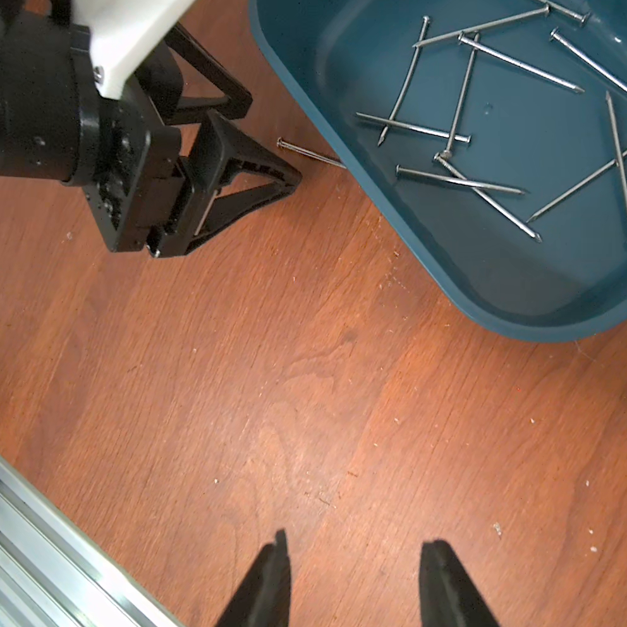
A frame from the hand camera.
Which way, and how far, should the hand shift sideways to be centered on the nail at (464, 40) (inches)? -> 2.3 to the right
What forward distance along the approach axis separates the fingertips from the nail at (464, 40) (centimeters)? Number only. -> 22.6
